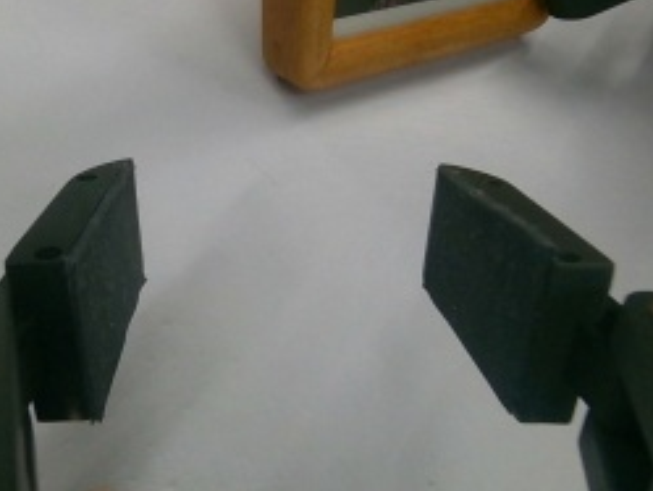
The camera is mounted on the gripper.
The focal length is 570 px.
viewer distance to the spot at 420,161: 184mm.
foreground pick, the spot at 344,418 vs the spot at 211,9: The spot at 344,418.
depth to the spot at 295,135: 172mm.
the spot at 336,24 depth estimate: 166mm.
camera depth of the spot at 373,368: 143mm.
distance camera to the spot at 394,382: 143mm.
